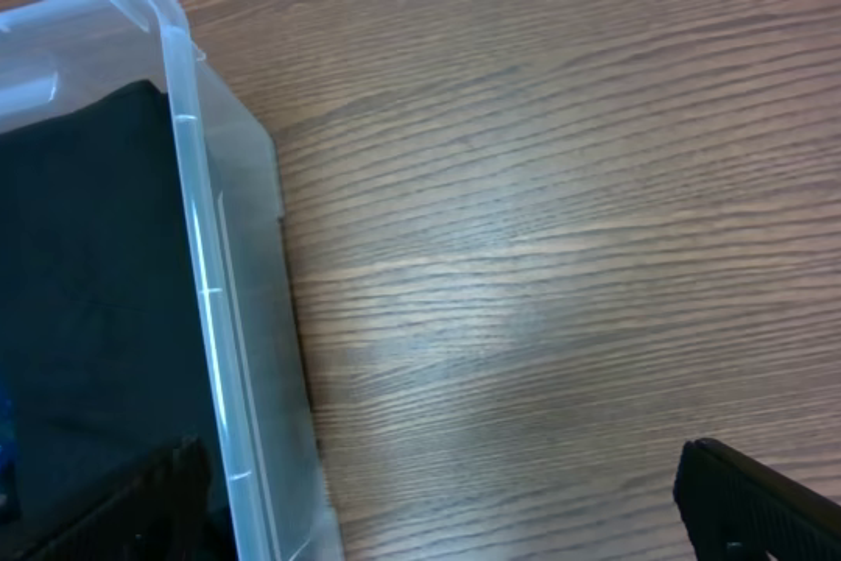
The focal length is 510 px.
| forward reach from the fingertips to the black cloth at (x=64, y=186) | 23.3 cm |
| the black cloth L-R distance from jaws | 23.6 cm to the left |
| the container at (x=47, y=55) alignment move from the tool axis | 20.9 cm to the left, 6.9 cm up |
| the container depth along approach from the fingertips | 21.5 cm |
